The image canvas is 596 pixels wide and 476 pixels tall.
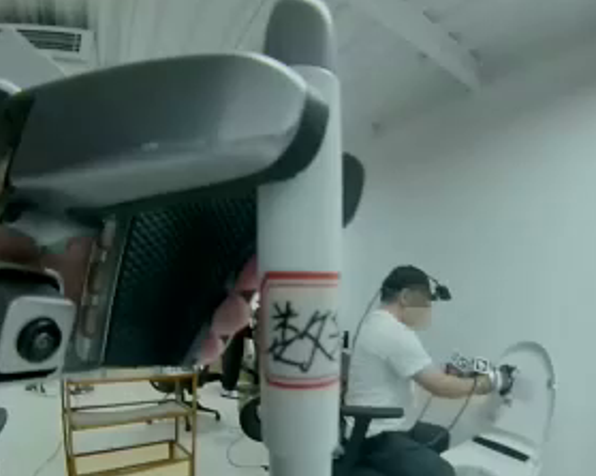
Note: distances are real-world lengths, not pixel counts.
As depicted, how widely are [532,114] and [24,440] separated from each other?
391.1 cm

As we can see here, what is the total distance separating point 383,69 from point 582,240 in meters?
1.812

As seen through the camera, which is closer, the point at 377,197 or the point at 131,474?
the point at 131,474

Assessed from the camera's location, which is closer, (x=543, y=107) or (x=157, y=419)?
(x=157, y=419)

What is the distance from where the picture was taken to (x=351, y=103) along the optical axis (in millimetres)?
2893

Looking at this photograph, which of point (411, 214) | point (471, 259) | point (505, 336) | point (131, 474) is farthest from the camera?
point (411, 214)

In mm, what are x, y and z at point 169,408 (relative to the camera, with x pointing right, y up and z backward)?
(-727, -908, -1529)

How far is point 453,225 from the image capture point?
2.100 metres

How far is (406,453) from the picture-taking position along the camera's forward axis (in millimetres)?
936

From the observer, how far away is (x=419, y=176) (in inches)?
97.98

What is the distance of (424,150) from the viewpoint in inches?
98.62

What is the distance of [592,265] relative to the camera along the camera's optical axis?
1.272 metres

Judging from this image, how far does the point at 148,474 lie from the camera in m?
1.332

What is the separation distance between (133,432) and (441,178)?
115.63 inches

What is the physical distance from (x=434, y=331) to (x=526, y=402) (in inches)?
34.73

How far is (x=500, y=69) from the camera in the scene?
6.557 ft

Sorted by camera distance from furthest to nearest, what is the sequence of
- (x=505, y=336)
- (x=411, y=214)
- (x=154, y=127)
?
1. (x=411, y=214)
2. (x=505, y=336)
3. (x=154, y=127)

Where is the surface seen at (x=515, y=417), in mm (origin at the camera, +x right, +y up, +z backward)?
(1025, -765, -1147)

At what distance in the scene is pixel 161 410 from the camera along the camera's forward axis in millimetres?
1471

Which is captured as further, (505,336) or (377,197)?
(377,197)

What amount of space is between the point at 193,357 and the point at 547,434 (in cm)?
159.1

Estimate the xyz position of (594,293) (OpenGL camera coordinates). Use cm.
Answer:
(144.1, -17.1, -122.8)

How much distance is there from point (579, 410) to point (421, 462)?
3.166ft
